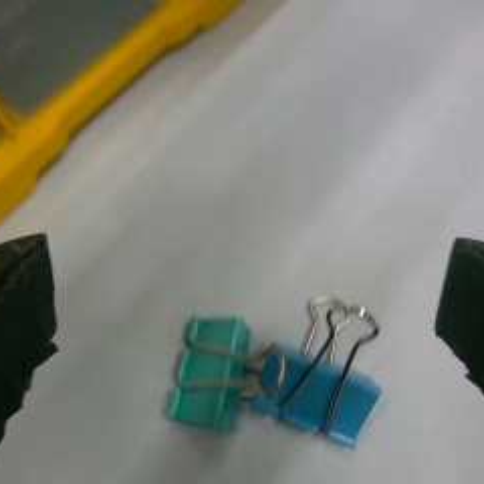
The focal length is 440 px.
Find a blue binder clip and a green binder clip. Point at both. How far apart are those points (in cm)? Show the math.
Blue binder clip: pixel (325, 398), depth ≈ 16.3 cm
Green binder clip: pixel (212, 388), depth ≈ 16.6 cm
Gap across the image ≈ 4.2 cm
Depth gap = 16.6 - 16.3 = 0.3 cm
Straight-line distance = sqrt(gap across the image^2 + depth gap^2) = sqrt(4.2^2 + 0.3^2) = 4.2 cm
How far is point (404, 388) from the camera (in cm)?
17.6
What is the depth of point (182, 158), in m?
0.23
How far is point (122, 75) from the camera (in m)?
0.23
